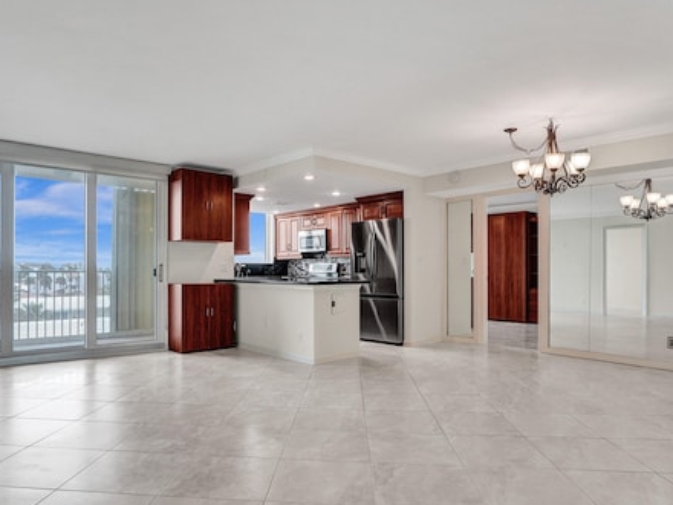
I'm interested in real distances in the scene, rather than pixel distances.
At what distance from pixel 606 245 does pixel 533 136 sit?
1.76 meters

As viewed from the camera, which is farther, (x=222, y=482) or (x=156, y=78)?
(x=156, y=78)

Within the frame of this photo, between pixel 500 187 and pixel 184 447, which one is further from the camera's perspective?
pixel 500 187

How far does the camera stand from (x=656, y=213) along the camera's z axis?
17.3ft

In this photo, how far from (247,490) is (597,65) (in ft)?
11.1

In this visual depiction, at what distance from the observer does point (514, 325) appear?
29.7 feet

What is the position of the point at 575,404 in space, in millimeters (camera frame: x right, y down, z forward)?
(1878, 1205, 3763)

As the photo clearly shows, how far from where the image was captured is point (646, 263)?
5.40m

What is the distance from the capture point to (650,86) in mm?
3612

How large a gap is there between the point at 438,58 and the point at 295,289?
3103 mm

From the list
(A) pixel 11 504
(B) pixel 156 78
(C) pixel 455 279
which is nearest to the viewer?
(A) pixel 11 504

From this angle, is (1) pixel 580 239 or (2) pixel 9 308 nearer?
(2) pixel 9 308

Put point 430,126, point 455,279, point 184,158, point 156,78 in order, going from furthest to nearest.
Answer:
1. point 455,279
2. point 184,158
3. point 430,126
4. point 156,78

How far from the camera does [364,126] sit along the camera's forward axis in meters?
4.51

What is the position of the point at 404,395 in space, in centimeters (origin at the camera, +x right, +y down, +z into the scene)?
(57, 121, 395)

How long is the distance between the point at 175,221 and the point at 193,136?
1.61m

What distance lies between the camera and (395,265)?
6642 millimetres

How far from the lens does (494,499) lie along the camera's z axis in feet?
7.08

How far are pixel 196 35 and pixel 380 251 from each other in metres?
4.54

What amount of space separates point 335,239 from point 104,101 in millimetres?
4735

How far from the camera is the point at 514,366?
17.2 ft

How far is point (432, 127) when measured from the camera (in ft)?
15.0

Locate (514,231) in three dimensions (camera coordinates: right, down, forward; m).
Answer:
(3.49, -0.40, 9.42)
